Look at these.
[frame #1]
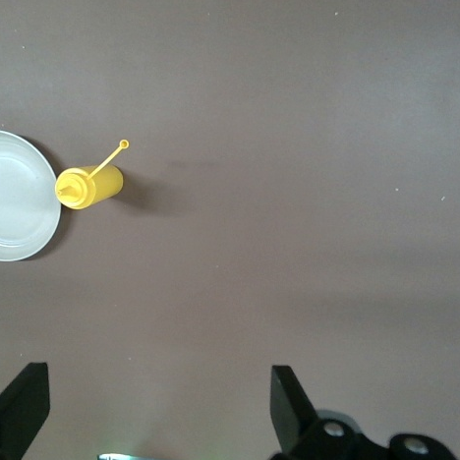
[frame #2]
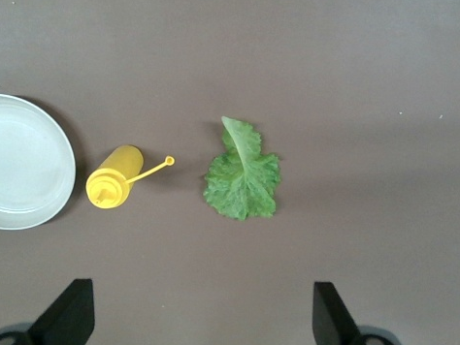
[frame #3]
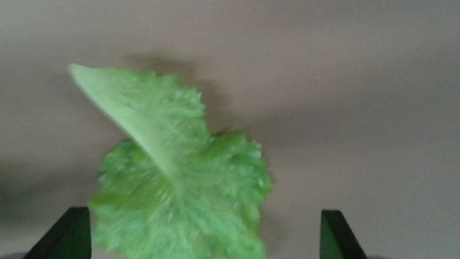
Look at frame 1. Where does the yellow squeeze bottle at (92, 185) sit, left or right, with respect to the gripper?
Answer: left
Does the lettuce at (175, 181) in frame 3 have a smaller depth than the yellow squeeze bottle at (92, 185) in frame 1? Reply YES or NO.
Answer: YES
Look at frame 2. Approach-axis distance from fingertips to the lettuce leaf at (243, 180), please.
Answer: about 38.8 cm
